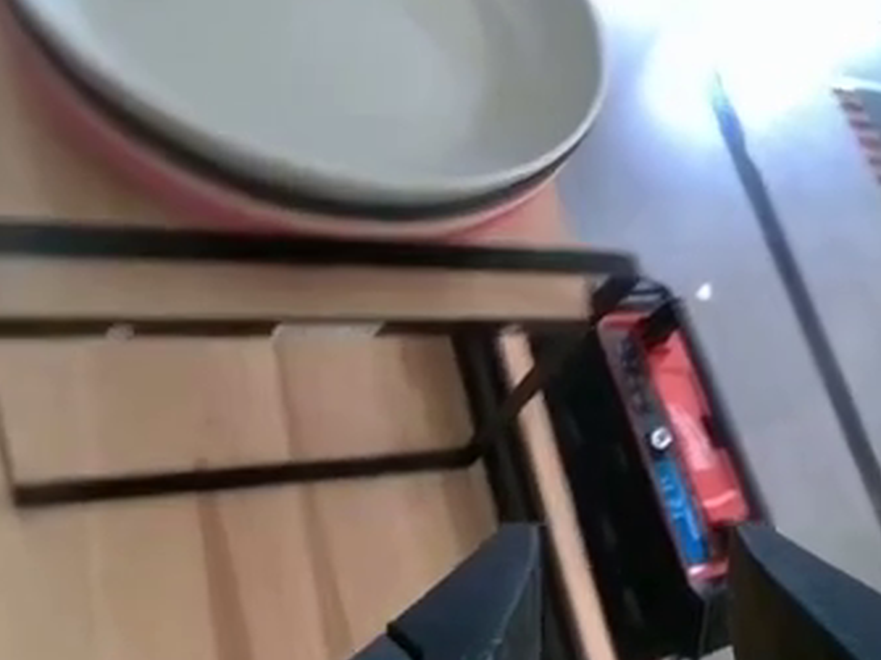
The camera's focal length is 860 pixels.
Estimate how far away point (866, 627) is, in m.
0.076
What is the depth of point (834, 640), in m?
0.074
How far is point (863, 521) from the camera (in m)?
1.801
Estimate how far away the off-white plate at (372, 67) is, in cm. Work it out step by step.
Actual size ≈ 16.7 cm
Opposite edges: (77, 69), (603, 69)
Size in the image = 603 - 77 = 526 px
Distance from the camera = focal length * actual size / size in the image = 860 * 16.7 / 526 = 27.3 cm
